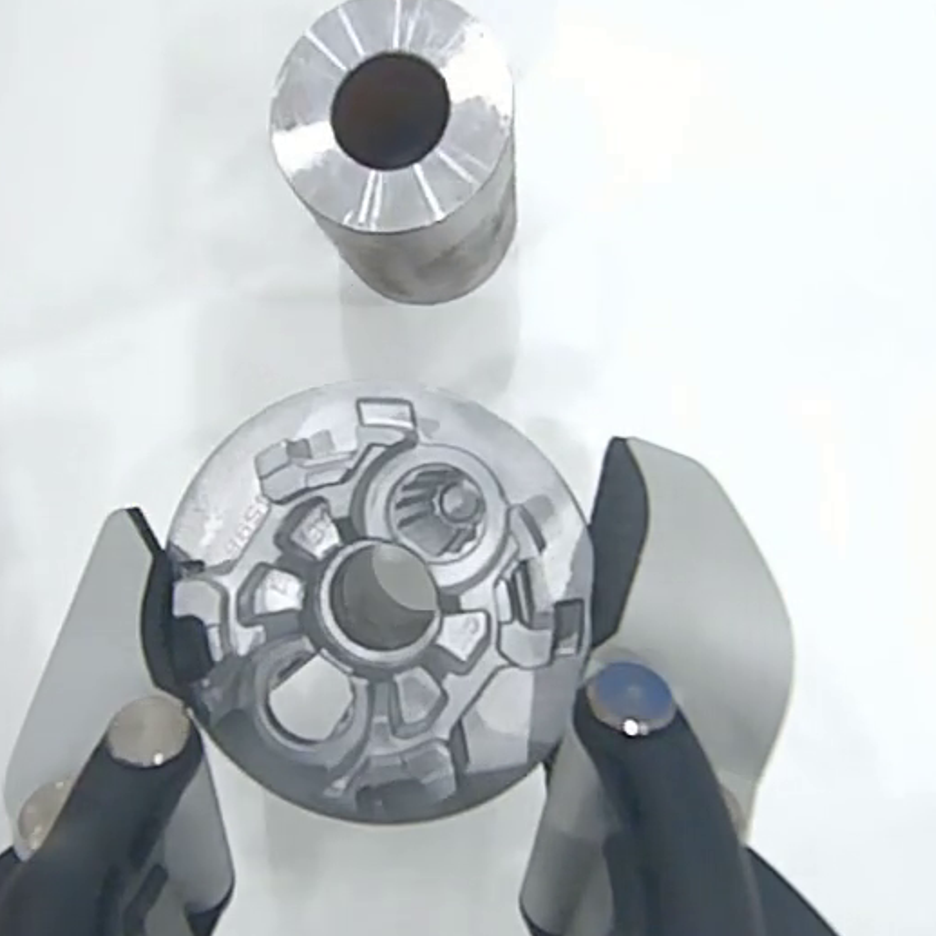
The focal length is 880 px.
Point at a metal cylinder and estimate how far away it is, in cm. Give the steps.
Position in the image: (395, 152)
Edges: (274, 150), (513, 144)
Span in the image = √((513 - 274)² + (150 - 144)²) = 239 px
Real span ≈ 3.7 cm
Depth = focal length · real span / span in the image = 880 · 3.7 / 239 = 13.6 cm
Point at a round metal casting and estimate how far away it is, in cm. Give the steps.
Position in the image: (372, 639)
Edges: (381, 386), (381, 821)
Span in the image = 821 - 386 = 435 px
Real span ≈ 5.4 cm
Depth = focal length · real span / span in the image = 880 · 5.4 / 435 = 10.9 cm
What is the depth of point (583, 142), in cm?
17.9
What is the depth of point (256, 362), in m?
0.191
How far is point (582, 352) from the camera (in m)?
0.181
